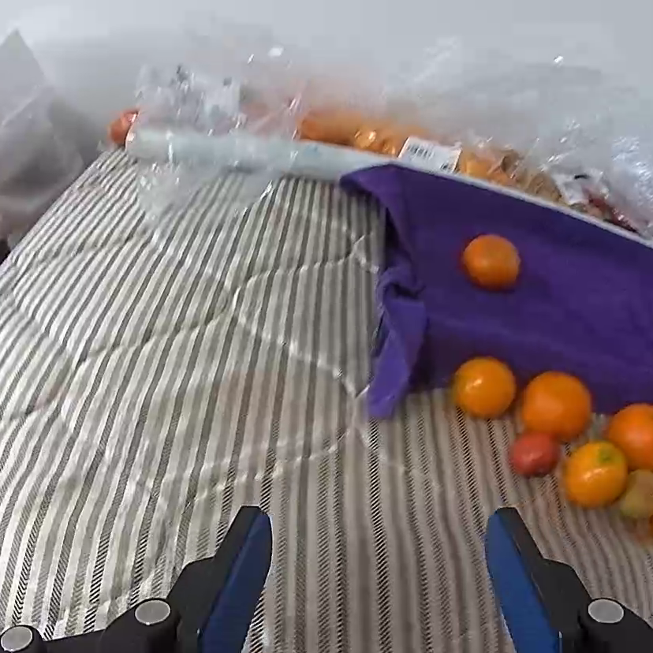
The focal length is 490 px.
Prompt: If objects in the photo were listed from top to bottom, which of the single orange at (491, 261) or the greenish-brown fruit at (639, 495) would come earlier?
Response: The single orange.

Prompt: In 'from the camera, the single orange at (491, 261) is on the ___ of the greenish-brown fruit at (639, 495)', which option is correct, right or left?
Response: Left.

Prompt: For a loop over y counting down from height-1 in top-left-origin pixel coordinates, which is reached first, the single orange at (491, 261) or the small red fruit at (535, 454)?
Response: The small red fruit.

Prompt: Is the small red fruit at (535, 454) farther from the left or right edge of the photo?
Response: Left.

